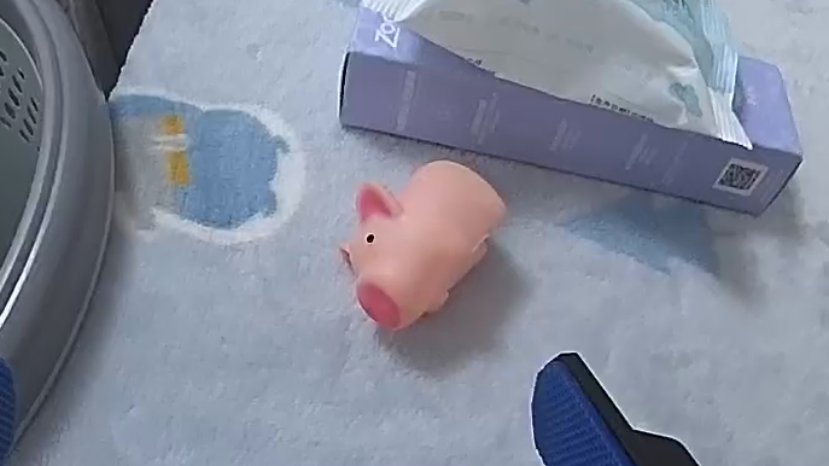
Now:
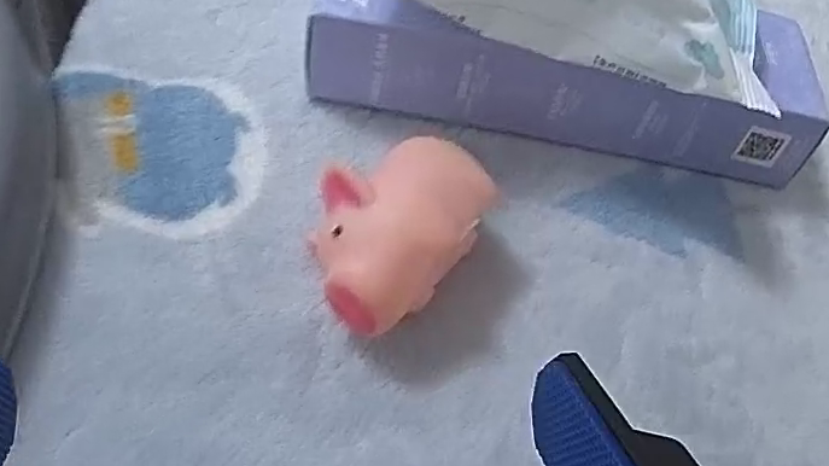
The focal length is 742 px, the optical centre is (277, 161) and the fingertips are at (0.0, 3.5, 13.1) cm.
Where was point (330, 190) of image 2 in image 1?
[363, 203]
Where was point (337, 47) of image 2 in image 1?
[369, 81]
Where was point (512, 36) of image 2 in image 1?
[521, 78]
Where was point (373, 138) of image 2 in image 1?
[398, 161]
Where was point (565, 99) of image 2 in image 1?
[566, 133]
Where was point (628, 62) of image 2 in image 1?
[620, 100]
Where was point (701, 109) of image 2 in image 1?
[685, 143]
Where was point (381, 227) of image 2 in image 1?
[407, 237]
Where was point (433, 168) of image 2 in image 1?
[451, 190]
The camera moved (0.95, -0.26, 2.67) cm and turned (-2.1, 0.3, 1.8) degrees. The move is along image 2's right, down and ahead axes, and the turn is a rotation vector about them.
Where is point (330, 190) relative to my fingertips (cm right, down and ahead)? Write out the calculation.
Same point in image 1: (363, 203)
Lens distortion: small
Without the rotation = (363, 203) rotated by (2.1, -0.3, -1.8) degrees = (360, 173)
Disparity in x = 360 − 330 = 30 px
Pixels from centre = 360 − 277 = 83 px
Depth = (focal length × move right − pixels from centre × move ahead) ÷ disparity = (742 × 0.95 − 83 × 2.67) ÷ 30 = (704.9 − 221.61) ÷ 30 = 483.29 ÷ 30 = 16.1 cm
Right of the camera = (x − centre x) × depth ÷ focal length = (330 − 277) × 16.1 ÷ 742 = 1.2 cm
Down from the camera = (y − centre y) × depth ÷ focal length = (190 − 161) × 16.1 ÷ 742 = 0.6 cm
Offset = (right, down, depth) − fingertips = (1.2, 0.6, 16.1) − (0.0, 3.5, 13.1) = (1.2, -2.9, 3.0) cm
Is that point where the fingertips would close? no
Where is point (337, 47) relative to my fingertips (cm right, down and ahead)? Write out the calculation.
Same point in image 1: (369, 81)
Lens distortion: small
Without the rotation = (369, 81) rotated by (2.1, -0.3, -1.8) degrees = (362, 51)
Disparity in x = 362 − 337 = 25 px
Pixels from centre = 362 − 277 = 85 px
Depth = (focal length × move right − pixels from centre × move ahead) ÷ disparity = (742 × 0.95 − 85 × 2.67) ÷ 25 = (704.9 − 226.95) ÷ 25 = 477.95 ÷ 25 = 19.1 cm
Right of the camera = (x − centre x) × depth ÷ focal length = (337 − 277) × 19.1 ÷ 742 = 1.5 cm
Down from the camera = (y − centre y) × depth ÷ focal length = (47 − 161) × 19.1 ÷ 742 = -2.9 cm
Offset = (right, down, depth) − fingertips = (1.5, -2.9, 19.1) − (0.0, 3.5, 13.1) = (1.5, -6.4, 6.0) cm
Is that point where the fingertips would close? no
